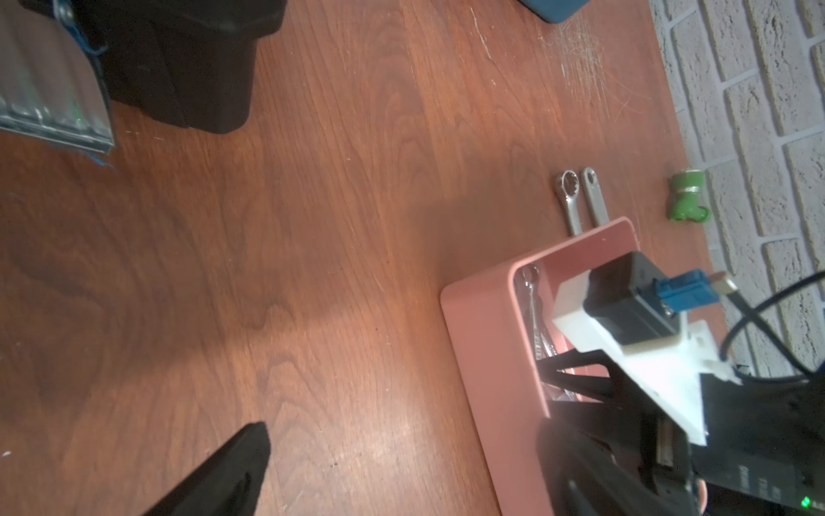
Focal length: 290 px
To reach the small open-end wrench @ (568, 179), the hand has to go right.
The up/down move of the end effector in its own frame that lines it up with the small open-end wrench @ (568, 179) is 1.3 cm up.
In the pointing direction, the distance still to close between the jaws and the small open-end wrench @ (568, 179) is 28.5 cm.
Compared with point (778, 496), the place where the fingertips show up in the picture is higher.
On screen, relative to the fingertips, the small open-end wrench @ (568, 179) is higher.
